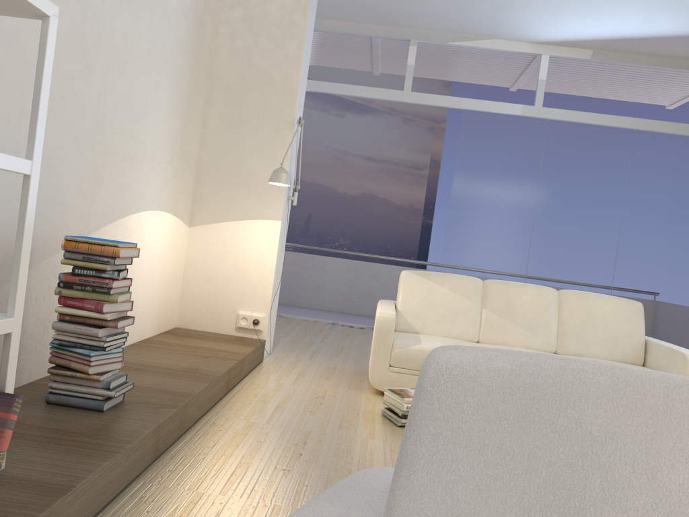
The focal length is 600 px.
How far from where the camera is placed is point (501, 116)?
702cm

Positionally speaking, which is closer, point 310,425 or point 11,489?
point 11,489

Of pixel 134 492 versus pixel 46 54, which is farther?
pixel 134 492

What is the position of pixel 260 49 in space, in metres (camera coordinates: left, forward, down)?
(0.64, 4.56, -1.60)

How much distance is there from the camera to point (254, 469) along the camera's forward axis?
8.10 ft

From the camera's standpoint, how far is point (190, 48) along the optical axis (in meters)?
4.14

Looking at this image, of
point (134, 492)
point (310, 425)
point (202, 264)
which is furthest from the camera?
point (202, 264)

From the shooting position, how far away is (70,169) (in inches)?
111

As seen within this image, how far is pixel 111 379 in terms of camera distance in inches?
98.4

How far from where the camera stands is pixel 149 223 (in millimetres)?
3841

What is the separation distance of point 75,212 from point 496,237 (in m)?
5.17

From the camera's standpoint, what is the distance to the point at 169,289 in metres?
4.37

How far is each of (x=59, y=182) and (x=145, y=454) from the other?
1.30m

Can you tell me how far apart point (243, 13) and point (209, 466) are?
11.4ft

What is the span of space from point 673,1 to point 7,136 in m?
5.69

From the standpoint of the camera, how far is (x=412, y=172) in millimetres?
13816

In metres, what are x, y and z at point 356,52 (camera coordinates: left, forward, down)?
(-0.16, 7.86, -2.71)

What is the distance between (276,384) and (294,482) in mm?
1568

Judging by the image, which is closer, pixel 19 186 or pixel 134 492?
pixel 134 492

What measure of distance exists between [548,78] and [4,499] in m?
7.83

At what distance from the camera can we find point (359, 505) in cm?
91

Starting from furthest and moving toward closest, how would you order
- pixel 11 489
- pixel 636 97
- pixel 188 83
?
pixel 636 97
pixel 188 83
pixel 11 489

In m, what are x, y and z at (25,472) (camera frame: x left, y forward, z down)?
(0.96, 1.80, 0.65)
